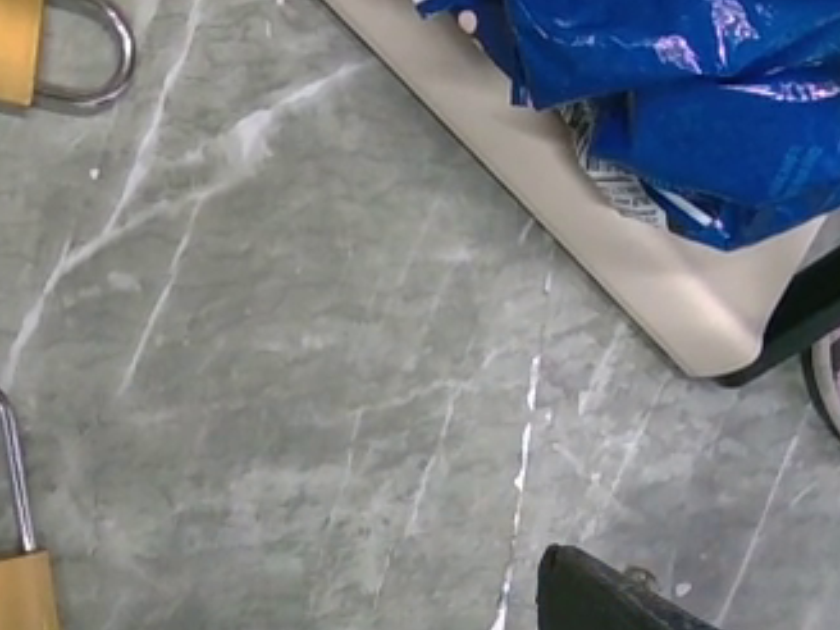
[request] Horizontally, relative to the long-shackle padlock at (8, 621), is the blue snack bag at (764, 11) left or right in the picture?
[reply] right
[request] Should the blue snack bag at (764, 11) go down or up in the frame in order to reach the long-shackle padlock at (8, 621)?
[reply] down
